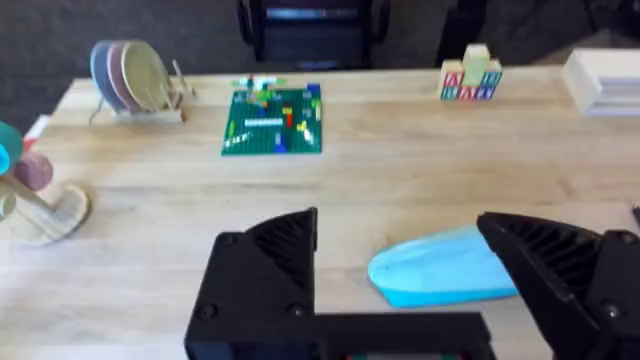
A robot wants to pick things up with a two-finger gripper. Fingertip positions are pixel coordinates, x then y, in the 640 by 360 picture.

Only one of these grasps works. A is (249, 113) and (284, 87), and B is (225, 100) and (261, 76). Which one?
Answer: A

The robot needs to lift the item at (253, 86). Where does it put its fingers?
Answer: [[247, 112], [285, 87]]

